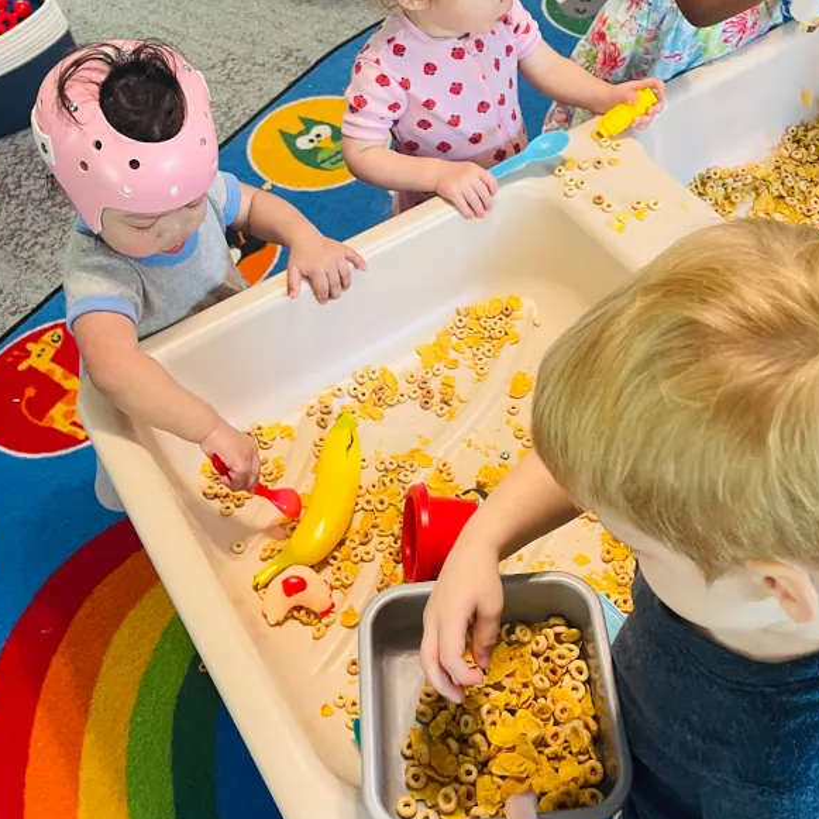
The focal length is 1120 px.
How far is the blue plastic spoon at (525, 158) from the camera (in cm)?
111.5
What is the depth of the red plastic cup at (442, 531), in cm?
86.7
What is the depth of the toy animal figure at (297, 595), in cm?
93.1
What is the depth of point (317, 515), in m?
0.964
